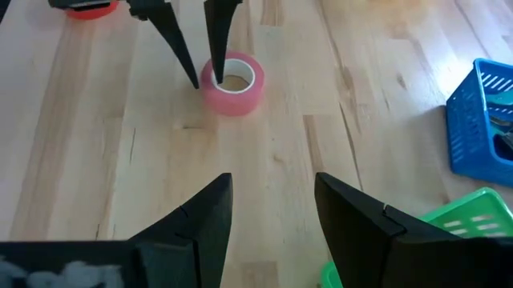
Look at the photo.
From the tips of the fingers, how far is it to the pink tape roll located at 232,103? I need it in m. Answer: 0.152
